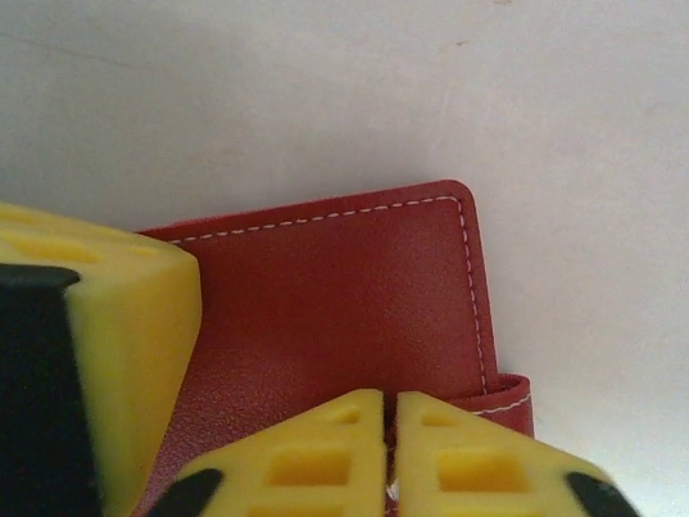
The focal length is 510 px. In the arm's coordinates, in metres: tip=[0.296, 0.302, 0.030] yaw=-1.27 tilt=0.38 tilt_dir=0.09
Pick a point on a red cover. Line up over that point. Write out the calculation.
Red cover: at (335, 295)
Going straight down, the gripper lands at: (387, 385)
Error right in the picture ≈ -0.011 m
Error up in the picture ≈ 0.022 m
Picture right, in the arm's axes = (cos(yaw), sin(yaw)) = (cos(-1.27), sin(-1.27)) = (0.296, -0.955)
Picture up, in the arm's axes = (-sin(yaw), cos(yaw)) = (0.955, 0.296)
Move = error right × picture right + error up × picture up = -0.011 × (0.296, -0.955) + 0.022 × (0.955, 0.296) = (0.018, 0.017) m
Goal = tip + move = (0.296, 0.302) + (0.018, 0.017) = (0.314, 0.319) m
Distance to move = √(0.018² + 0.017²) = 0.025 m
Lined up before the move (within 0.02 m)? 0.025 ≥ 0.02, so no
